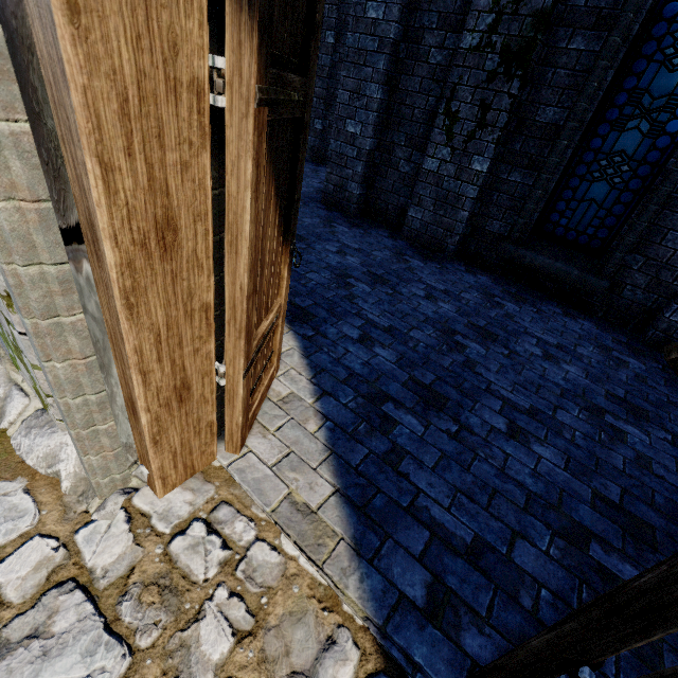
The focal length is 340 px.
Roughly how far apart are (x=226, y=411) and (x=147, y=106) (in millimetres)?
1388

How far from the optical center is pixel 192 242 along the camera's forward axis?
1192 mm

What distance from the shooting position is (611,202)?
4730 mm

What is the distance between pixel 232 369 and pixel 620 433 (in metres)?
3.29

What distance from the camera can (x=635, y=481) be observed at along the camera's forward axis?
2.53 m

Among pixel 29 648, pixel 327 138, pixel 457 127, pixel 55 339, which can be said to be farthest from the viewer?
pixel 327 138

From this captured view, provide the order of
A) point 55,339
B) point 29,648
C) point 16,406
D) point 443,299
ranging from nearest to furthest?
point 55,339
point 29,648
point 16,406
point 443,299

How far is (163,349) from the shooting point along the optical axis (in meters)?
1.33

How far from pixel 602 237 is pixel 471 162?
219cm

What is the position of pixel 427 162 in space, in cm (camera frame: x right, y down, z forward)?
(139, -278, 534)

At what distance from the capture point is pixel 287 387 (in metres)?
2.60

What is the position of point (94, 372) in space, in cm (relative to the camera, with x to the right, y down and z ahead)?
(-92, 13, 127)

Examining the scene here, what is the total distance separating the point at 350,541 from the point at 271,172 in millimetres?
1857

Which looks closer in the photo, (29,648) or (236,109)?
(236,109)

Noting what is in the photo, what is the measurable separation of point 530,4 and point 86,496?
20.8 feet

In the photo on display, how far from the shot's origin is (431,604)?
164 cm

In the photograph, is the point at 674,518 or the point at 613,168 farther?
the point at 613,168

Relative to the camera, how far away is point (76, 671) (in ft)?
4.15

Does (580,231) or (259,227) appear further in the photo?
(580,231)

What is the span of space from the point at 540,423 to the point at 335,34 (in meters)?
10.5

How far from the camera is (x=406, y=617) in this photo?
158 centimetres

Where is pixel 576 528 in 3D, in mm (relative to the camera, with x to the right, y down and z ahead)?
(1489, 1184, 2123)

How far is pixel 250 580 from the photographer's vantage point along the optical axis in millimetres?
1594
